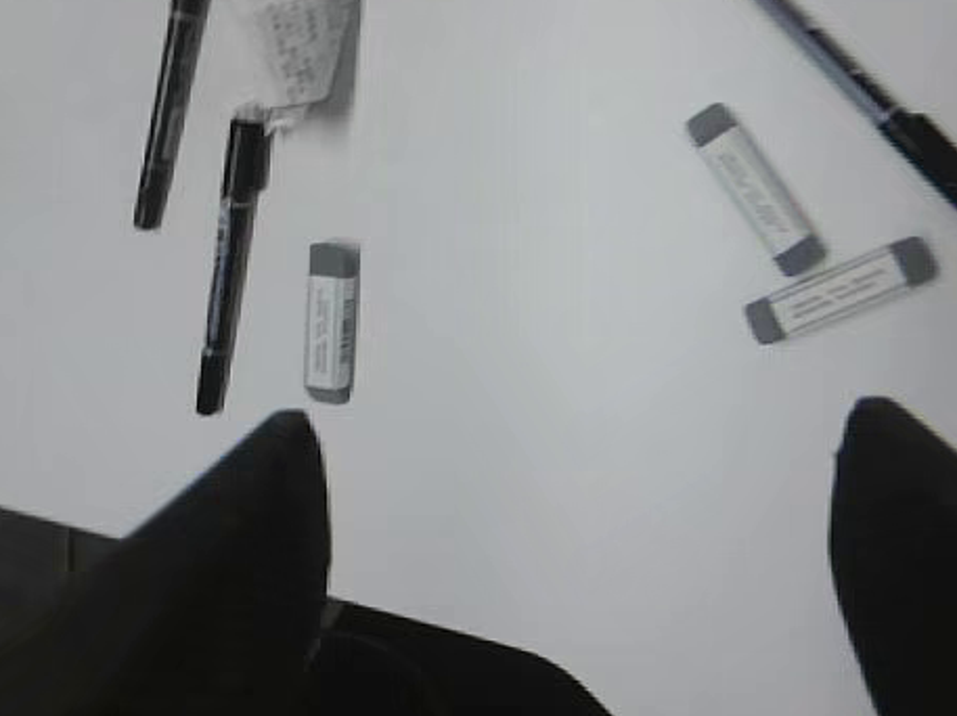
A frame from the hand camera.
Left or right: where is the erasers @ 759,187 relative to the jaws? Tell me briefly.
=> Right, I think.
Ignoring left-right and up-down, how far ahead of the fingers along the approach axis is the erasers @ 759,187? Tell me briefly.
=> 9.0 inches in the pointing direction.
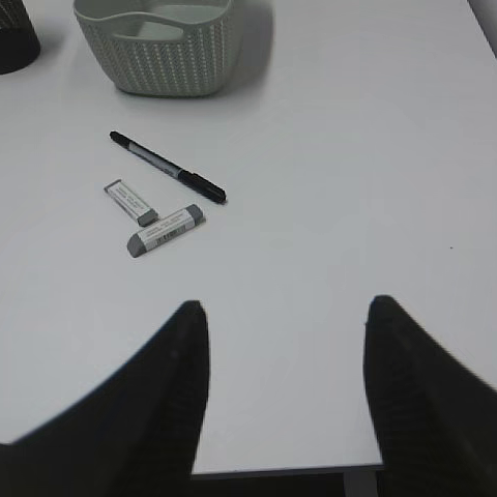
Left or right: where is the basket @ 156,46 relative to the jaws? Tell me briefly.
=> Left, I think.
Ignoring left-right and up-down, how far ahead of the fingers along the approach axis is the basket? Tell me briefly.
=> 15.6 inches in the pointing direction.
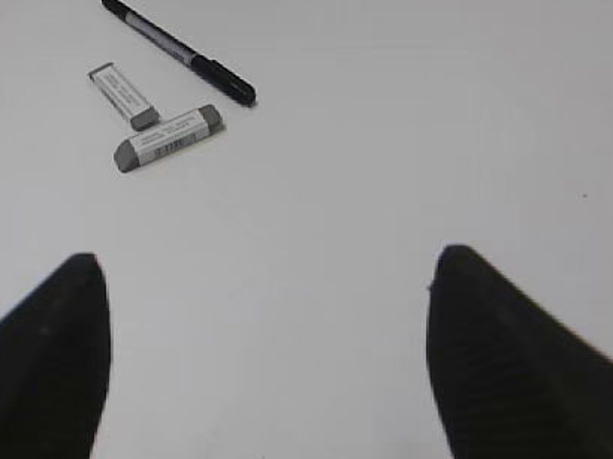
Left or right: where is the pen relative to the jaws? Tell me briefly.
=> Left, I think.
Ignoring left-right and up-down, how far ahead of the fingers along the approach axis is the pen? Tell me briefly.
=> 13.8 inches in the pointing direction.
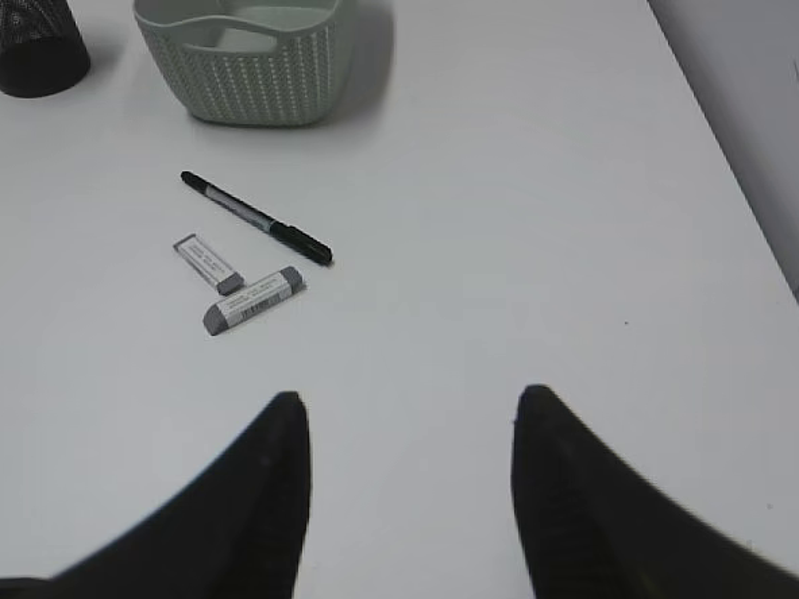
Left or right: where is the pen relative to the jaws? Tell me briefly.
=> Left, I think.
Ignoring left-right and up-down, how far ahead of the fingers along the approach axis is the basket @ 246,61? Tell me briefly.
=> 15.6 inches in the pointing direction.
